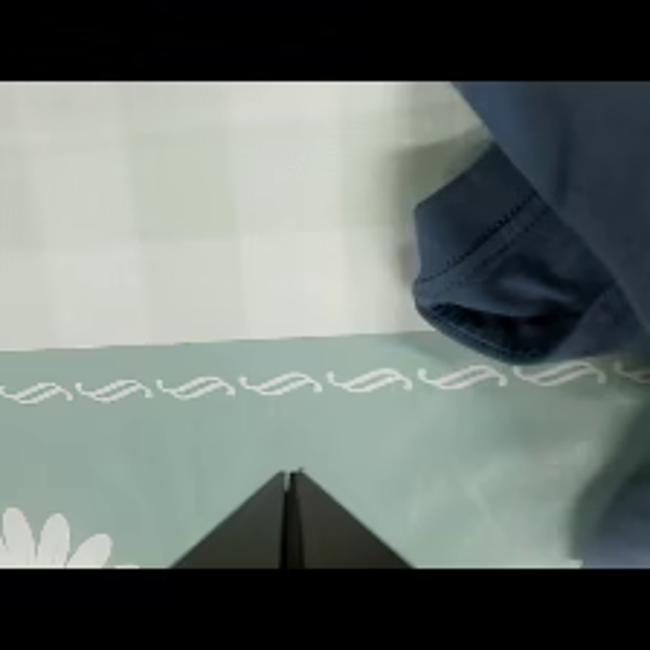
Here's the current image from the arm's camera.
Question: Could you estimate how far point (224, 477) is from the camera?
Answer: 29.6 cm

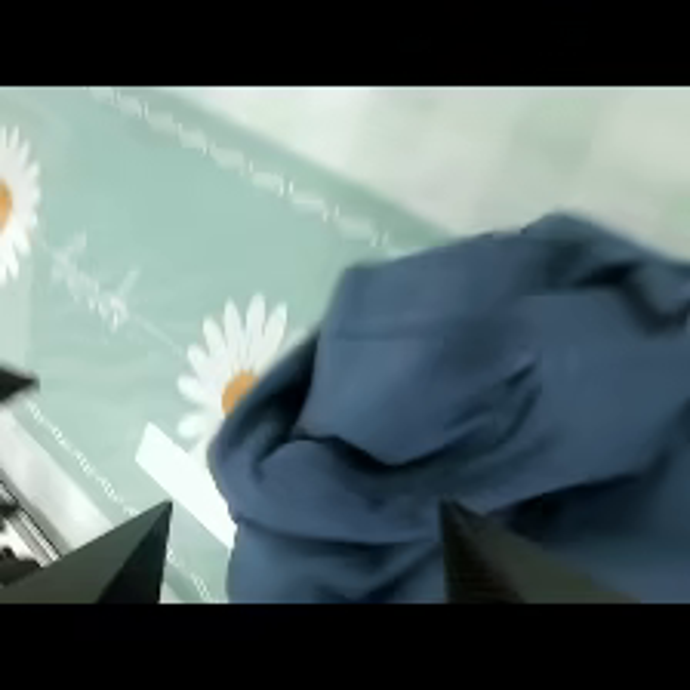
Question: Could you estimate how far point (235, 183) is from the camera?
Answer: 41.6 cm

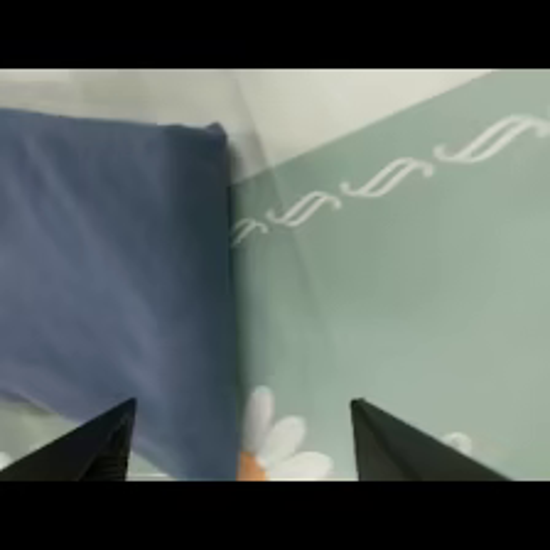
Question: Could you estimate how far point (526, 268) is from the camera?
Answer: 17.4 cm

